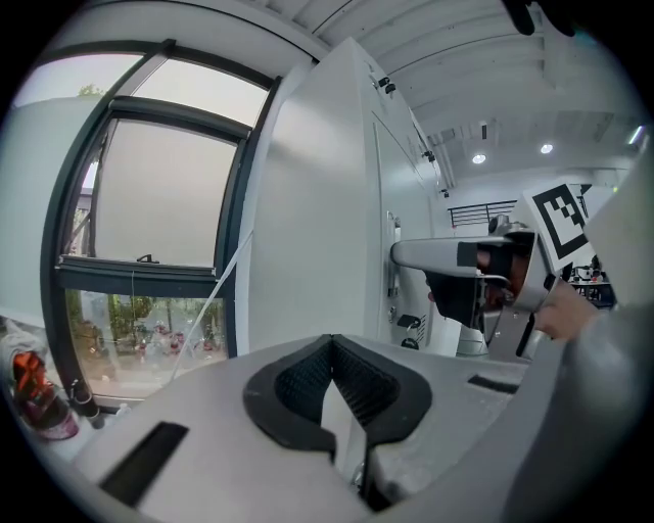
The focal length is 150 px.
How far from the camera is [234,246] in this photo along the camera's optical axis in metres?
0.632

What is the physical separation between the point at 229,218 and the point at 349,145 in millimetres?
663

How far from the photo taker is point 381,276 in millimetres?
163

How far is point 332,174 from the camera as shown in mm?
193

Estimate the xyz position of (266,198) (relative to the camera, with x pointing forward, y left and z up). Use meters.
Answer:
(0.393, 0.168, 0.169)

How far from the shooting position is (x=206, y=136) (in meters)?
0.563

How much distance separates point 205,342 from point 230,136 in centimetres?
112.9

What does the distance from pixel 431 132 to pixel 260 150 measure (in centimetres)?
169.7

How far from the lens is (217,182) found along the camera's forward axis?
651mm

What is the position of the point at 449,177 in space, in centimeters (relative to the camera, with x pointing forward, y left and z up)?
(433.9, -442.0, 300.3)

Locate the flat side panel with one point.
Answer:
(308,205)

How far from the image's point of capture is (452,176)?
423.8cm

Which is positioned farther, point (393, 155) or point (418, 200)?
point (418, 200)

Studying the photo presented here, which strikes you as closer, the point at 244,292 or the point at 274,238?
the point at 274,238

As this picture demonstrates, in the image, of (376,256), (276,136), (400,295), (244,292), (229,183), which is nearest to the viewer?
(376,256)

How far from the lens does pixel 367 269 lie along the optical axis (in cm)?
14.7

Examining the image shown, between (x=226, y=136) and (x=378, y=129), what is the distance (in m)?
0.876

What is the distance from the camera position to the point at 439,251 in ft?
0.370
